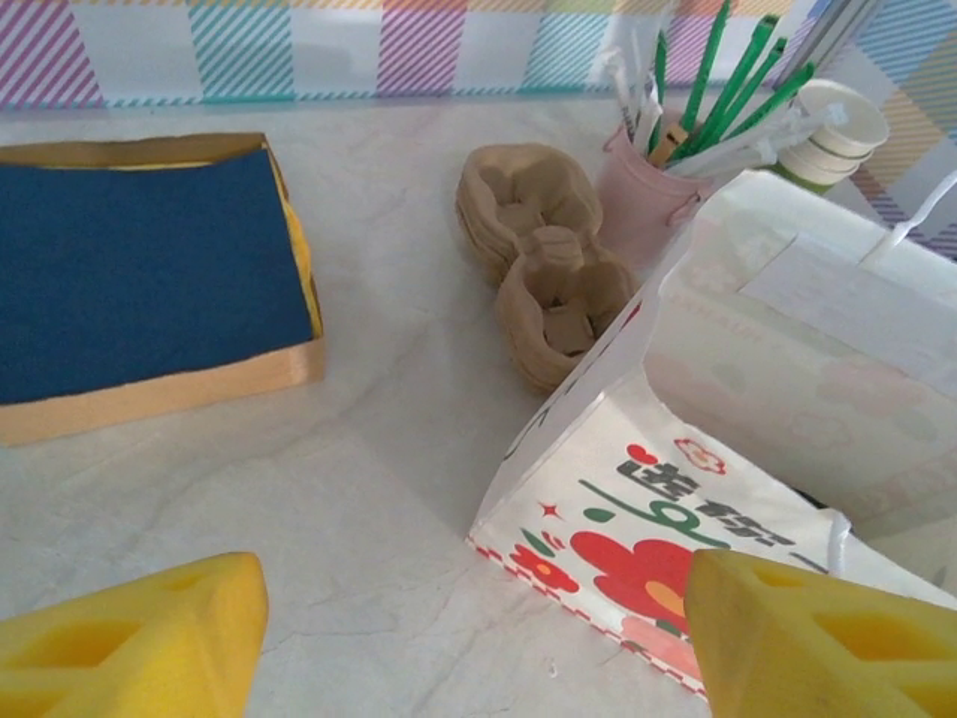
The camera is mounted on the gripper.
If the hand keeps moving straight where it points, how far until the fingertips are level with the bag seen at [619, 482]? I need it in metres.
Roughly 0.120 m
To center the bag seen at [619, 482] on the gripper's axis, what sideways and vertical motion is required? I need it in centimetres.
Right by 5.9 cm and down by 7.3 cm
